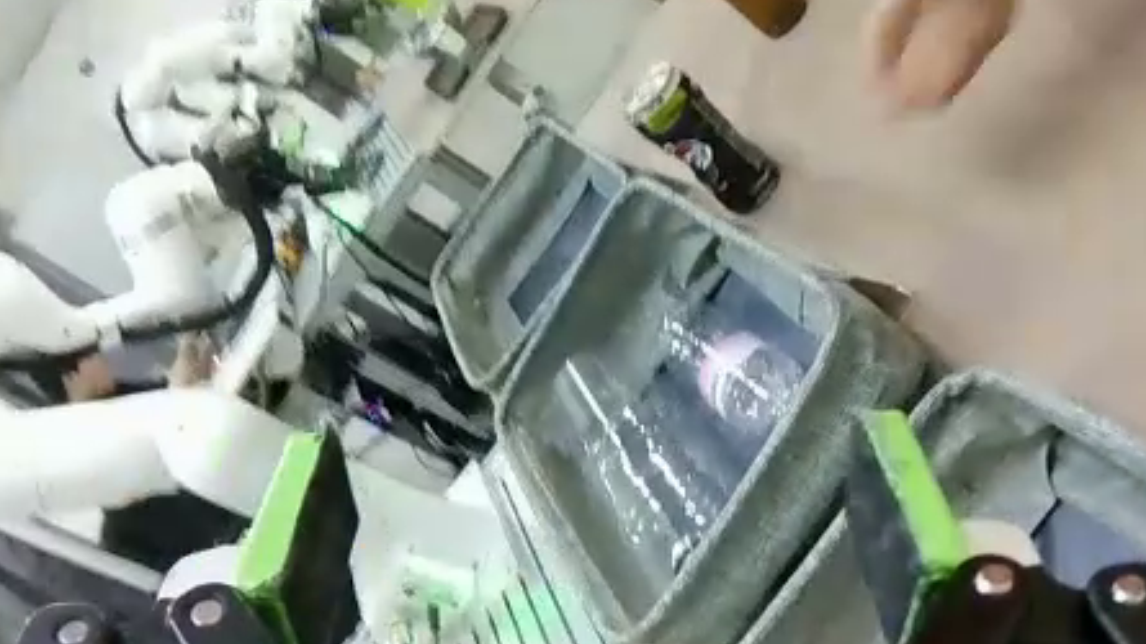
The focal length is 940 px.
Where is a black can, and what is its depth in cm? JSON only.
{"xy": [670, 112], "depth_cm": 68.3}
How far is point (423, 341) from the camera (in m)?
2.628
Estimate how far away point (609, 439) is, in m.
0.657
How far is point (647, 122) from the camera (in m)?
0.690
